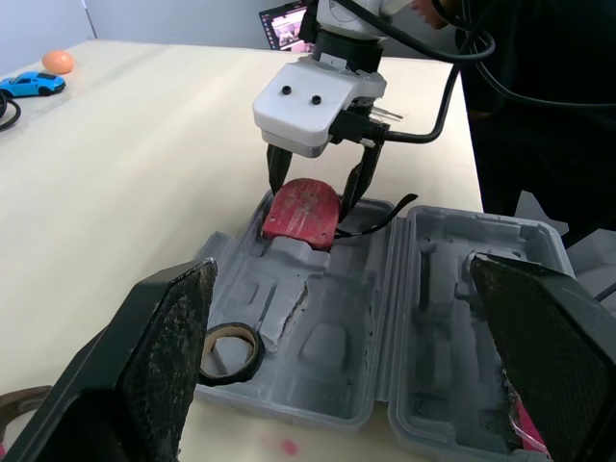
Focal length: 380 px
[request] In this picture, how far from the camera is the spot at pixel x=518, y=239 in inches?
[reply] 12.1 inches
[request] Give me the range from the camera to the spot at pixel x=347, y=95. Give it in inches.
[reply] 9.1 inches
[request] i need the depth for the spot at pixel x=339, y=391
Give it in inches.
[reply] 8.4 inches
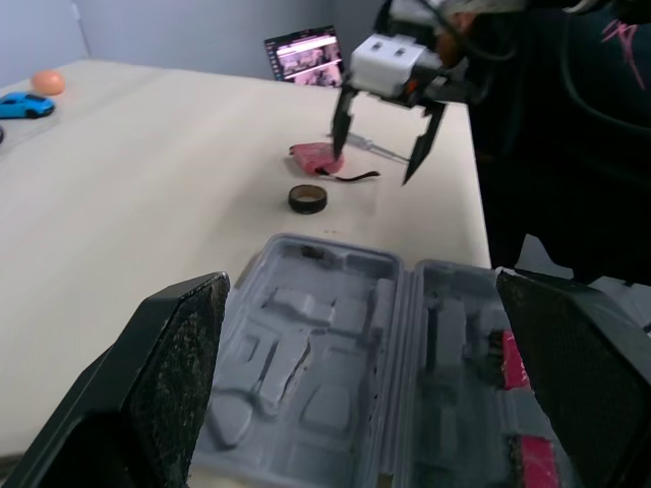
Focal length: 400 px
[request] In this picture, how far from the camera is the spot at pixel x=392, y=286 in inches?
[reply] 12.4 inches
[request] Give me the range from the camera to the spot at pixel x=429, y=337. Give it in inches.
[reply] 10.9 inches
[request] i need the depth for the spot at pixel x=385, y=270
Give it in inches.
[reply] 13.3 inches
